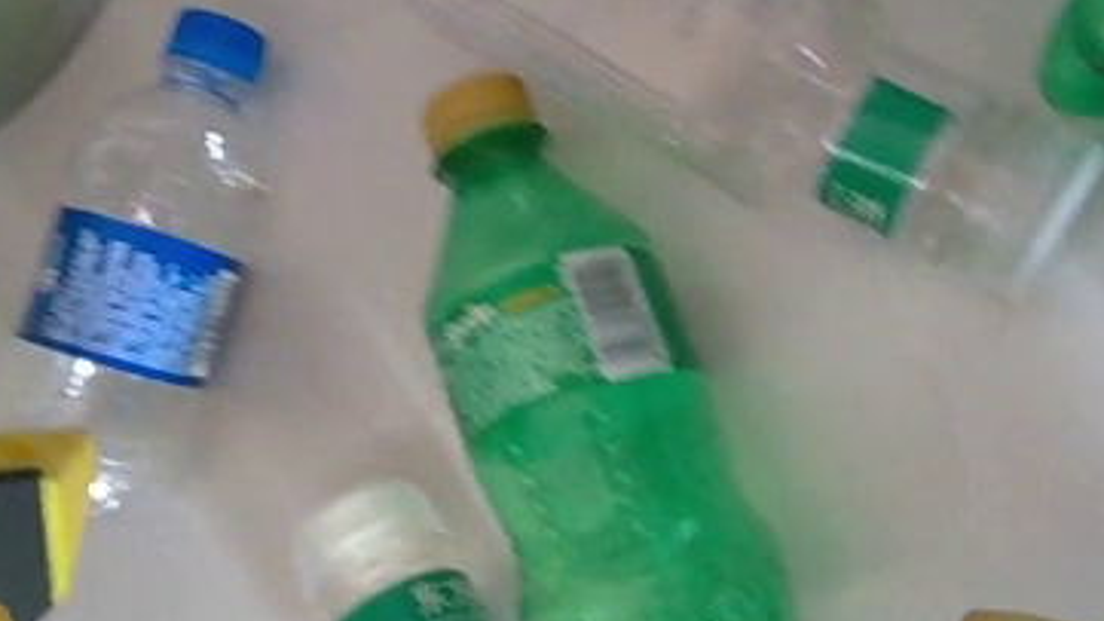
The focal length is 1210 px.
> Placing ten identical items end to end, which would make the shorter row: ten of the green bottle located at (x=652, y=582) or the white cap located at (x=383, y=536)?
The white cap.
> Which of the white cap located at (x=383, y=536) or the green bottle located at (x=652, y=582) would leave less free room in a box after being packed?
The green bottle.
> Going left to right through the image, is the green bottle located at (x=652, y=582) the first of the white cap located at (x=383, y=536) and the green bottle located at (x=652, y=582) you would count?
No.
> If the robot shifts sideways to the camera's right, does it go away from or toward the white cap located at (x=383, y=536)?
Away from.
